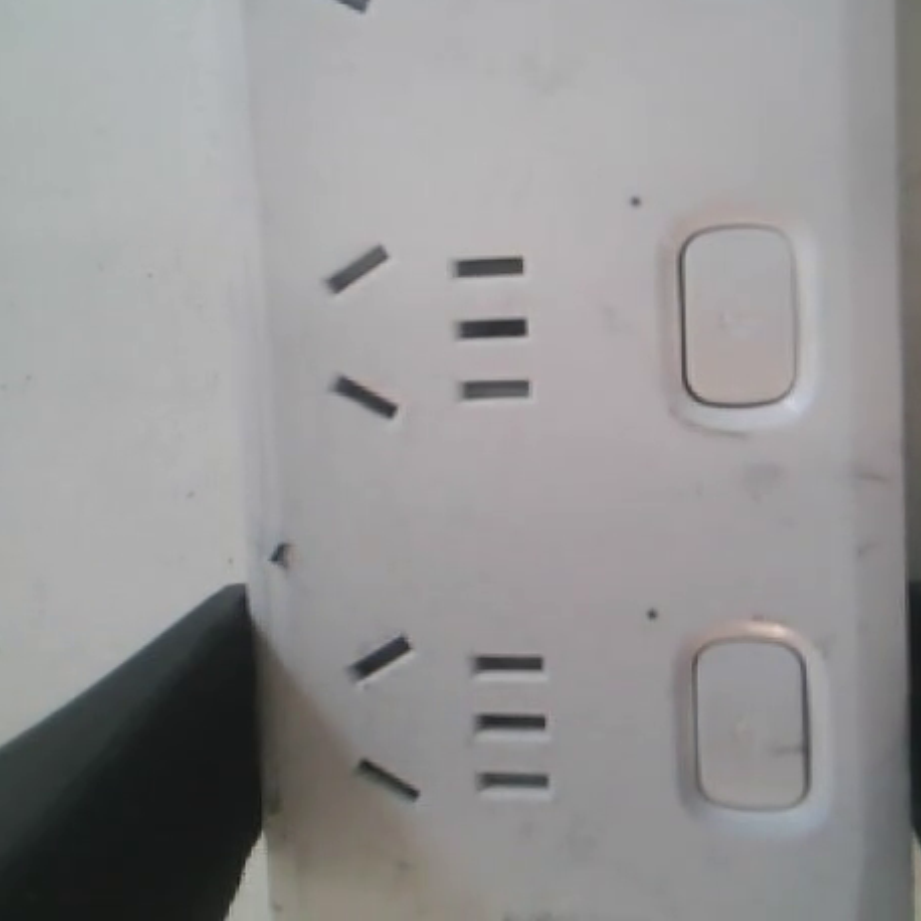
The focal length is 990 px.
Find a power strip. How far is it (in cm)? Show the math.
Position in the image: (580, 590)
Opposite edges: (253, 443), (899, 432)
Size in the image = sqrt((899 - 253)**2 + (443 - 432)**2) = 646 px
Physical size ~ 6.2 cm
Distance = focal length * physical size / size in the image = 990 * 6.2 / 646 = 9.5 cm
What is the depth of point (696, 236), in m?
0.090
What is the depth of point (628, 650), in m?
0.094
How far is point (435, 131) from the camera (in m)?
0.094
